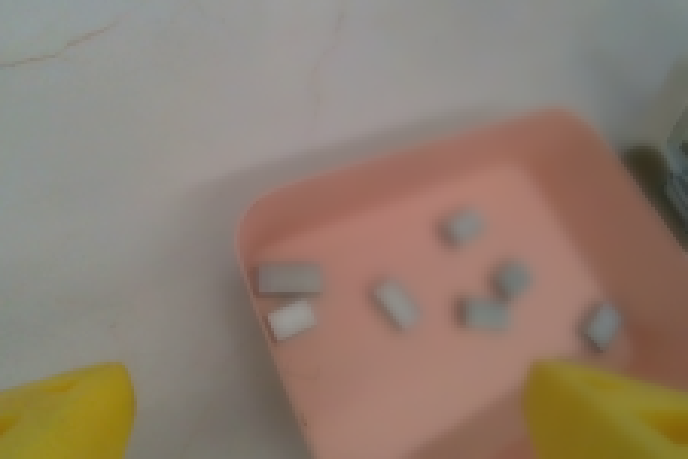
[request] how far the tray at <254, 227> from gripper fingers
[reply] about 0.085 meters
